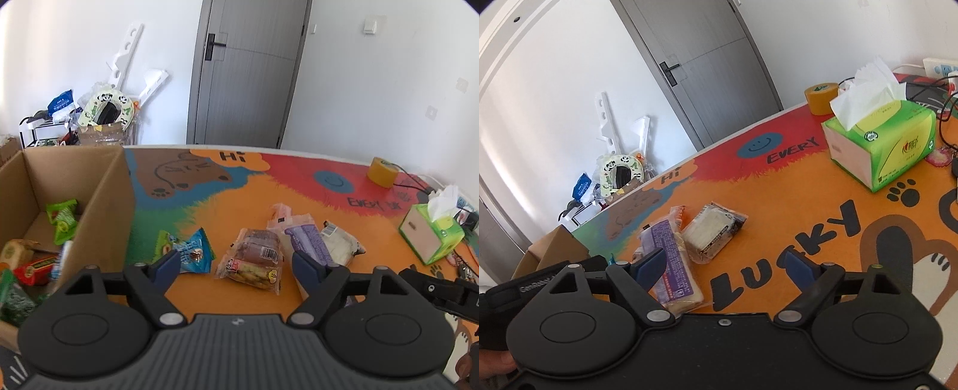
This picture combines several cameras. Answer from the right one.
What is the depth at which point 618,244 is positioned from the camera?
0.38m

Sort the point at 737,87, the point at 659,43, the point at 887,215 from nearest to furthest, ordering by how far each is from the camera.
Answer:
the point at 887,215
the point at 659,43
the point at 737,87

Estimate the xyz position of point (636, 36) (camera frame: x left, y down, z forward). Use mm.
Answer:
(723, -1304, 1361)

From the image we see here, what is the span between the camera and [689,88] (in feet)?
5.51

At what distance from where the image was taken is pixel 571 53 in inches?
50.36

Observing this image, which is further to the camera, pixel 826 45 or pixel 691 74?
pixel 691 74

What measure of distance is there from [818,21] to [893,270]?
1.03 meters

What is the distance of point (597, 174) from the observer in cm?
159.0

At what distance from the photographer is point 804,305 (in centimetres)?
6.1

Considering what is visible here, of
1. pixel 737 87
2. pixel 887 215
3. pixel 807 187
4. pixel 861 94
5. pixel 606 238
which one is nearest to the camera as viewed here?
pixel 887 215

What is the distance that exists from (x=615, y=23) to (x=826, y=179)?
2007 mm

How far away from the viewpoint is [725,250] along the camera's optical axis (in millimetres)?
252

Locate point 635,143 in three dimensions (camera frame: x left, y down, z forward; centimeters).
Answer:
(77.8, -47.1, 180.2)

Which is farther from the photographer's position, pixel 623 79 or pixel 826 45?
pixel 623 79

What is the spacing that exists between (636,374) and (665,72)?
1925mm

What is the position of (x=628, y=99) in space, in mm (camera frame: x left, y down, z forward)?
(813, -821, 1626)

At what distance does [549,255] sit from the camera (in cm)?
25.8

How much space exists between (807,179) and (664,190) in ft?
0.98

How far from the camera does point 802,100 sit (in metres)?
1.39

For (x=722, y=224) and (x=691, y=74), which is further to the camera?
(x=691, y=74)

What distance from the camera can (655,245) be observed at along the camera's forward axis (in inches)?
9.26

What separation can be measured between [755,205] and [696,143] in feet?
5.70

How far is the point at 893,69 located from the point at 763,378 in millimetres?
844
